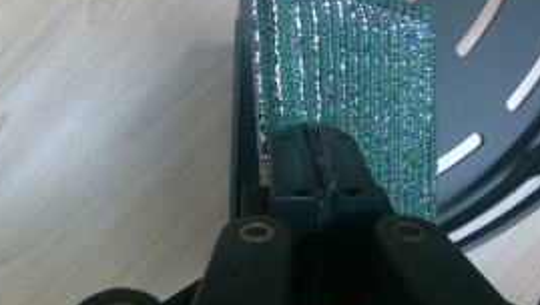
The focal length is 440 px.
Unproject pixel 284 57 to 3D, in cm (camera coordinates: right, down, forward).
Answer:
(0.4, -2.7, 12.3)

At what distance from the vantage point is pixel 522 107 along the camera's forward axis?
0.235m

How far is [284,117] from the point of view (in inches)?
4.83

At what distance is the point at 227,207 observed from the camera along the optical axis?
0.228m

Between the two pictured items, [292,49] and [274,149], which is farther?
[292,49]

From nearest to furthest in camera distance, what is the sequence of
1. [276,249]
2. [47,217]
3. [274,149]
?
[276,249]
[274,149]
[47,217]

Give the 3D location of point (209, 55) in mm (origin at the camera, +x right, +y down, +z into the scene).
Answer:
(-32, -51, 228)

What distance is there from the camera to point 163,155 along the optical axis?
226mm

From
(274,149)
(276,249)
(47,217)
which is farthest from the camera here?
(47,217)

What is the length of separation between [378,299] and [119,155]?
0.588 ft

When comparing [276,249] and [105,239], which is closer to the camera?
[276,249]

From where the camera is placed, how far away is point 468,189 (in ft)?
0.766

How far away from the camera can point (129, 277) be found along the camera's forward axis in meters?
0.225

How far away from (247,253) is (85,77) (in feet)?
0.620

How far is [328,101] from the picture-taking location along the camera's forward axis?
140 mm

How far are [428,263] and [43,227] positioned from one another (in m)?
0.212

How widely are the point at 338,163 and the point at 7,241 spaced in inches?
7.93

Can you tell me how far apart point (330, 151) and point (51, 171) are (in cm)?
17.7

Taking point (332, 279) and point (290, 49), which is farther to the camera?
point (290, 49)

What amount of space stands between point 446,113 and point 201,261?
0.152 metres

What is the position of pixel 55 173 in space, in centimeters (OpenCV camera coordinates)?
(-11.1, 1.1, 22.3)

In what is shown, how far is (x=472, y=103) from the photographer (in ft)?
0.768

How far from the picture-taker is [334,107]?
143mm
